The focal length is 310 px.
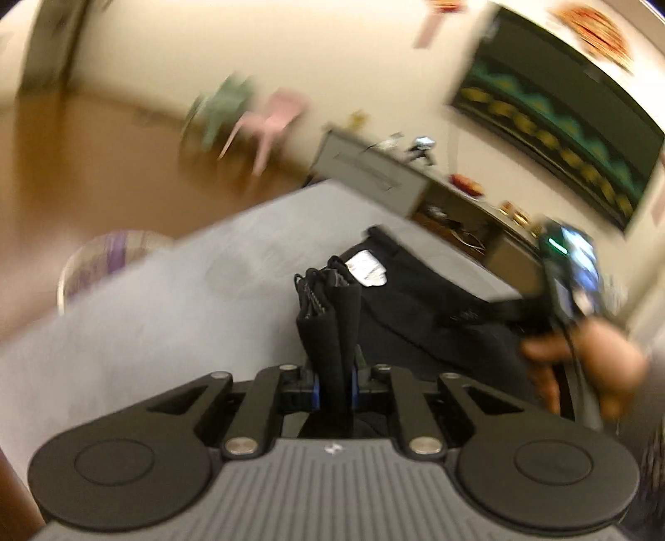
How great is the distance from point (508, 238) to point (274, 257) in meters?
1.48

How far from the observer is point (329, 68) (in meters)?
1.65

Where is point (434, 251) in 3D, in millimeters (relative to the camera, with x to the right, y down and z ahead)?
(195, -59, 578)

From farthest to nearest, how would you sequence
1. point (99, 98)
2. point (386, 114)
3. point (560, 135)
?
point (99, 98) > point (386, 114) > point (560, 135)

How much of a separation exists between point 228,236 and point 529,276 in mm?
1603

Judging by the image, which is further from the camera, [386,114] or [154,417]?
[386,114]

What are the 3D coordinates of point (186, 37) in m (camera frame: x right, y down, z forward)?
(-1.269, -2.097, 1.793)

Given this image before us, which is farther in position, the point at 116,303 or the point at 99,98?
the point at 99,98

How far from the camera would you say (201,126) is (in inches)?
77.63

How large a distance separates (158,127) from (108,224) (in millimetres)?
1452

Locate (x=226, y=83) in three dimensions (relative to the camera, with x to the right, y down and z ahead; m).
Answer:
(-0.788, -1.459, 1.827)

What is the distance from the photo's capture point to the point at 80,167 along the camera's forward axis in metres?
1.11

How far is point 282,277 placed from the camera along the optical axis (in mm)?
341

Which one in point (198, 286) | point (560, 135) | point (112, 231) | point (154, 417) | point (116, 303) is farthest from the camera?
point (560, 135)

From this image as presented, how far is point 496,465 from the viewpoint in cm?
4.9

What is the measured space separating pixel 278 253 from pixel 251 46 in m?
2.22

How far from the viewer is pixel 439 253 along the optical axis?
1.896 feet

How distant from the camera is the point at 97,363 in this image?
0.18 m

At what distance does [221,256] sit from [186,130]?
7.261 feet

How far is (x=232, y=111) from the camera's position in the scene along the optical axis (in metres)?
1.84

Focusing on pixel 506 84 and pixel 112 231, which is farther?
pixel 506 84

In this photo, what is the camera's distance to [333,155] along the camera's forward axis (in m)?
1.60

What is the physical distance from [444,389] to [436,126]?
1.89m
